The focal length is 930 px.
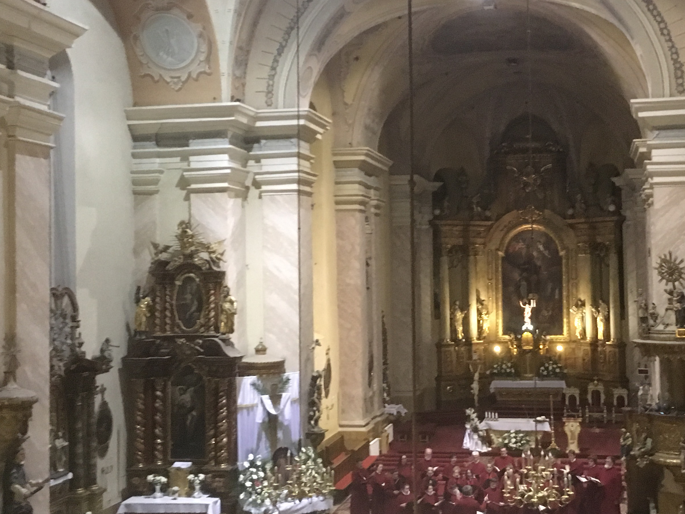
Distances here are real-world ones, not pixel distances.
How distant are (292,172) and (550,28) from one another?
27.8 ft

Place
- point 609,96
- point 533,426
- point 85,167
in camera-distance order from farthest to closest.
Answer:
point 609,96
point 533,426
point 85,167

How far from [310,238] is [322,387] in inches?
110

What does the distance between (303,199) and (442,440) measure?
307 inches

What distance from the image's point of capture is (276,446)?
13465 mm

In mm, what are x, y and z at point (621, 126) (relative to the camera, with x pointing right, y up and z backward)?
(6773, 3171, -21888)

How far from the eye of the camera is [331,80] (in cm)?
1688

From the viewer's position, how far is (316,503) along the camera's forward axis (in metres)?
12.5

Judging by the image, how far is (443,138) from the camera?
77.8 feet

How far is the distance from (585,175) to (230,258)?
1290 cm

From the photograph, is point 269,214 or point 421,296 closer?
point 269,214

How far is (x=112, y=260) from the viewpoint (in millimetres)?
12233

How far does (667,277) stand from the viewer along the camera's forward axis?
11.9m

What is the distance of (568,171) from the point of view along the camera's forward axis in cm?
2316

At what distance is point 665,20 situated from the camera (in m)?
11.9

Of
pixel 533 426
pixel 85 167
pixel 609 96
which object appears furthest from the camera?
pixel 609 96

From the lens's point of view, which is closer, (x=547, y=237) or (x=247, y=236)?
(x=247, y=236)

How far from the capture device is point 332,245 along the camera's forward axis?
675 inches

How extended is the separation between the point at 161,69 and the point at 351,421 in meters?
7.60

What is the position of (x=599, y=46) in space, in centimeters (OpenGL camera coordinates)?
(469, 386, -1645)

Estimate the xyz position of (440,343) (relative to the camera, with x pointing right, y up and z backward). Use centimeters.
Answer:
(245, -214, -2296)

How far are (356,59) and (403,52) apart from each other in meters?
1.06

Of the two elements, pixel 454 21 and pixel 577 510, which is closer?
pixel 577 510
